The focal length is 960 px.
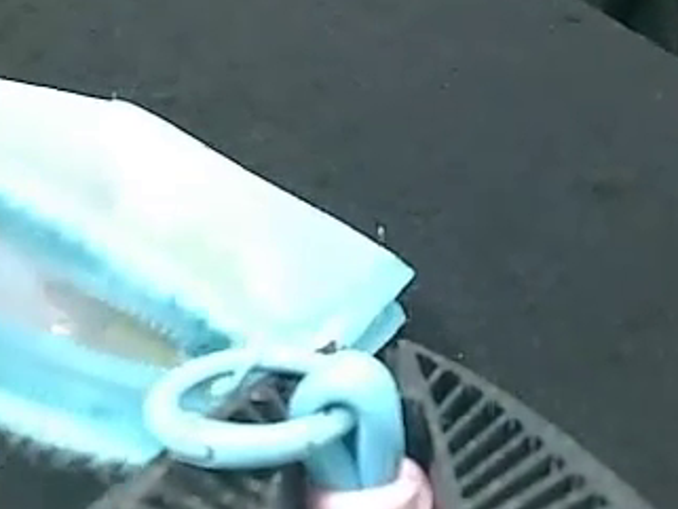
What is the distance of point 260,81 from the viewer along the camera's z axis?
0.379m

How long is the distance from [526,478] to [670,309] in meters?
0.264

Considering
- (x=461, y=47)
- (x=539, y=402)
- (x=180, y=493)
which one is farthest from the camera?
(x=461, y=47)

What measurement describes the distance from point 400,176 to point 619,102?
0.387 ft

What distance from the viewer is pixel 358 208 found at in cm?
34.8

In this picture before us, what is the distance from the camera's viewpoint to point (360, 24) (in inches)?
16.14

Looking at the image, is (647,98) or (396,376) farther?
(647,98)

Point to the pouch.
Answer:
(174, 246)

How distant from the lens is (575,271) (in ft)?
1.144

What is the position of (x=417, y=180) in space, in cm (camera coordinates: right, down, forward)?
(3.0, -2.8, 36.2)

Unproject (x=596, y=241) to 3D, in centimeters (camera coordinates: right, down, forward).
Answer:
(9.8, -0.5, 35.9)

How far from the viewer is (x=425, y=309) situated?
12.89 inches

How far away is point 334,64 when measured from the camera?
39.2cm

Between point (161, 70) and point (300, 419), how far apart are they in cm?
28.0

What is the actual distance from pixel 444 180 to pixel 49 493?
17.6cm

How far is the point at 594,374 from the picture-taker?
1.062ft

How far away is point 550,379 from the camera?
12.57 inches

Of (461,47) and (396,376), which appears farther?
(461,47)
